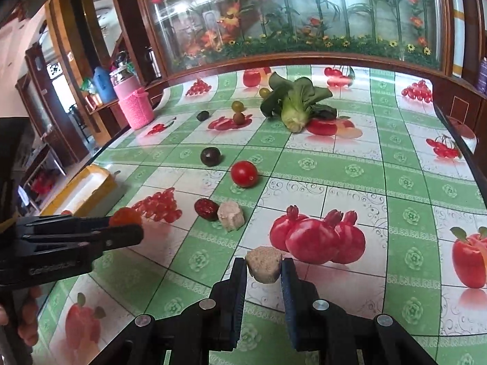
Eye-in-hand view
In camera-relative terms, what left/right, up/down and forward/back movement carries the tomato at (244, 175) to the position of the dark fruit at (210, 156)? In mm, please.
left by 50mm, up by 34mm, forward by 45mm
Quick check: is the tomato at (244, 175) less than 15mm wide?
no
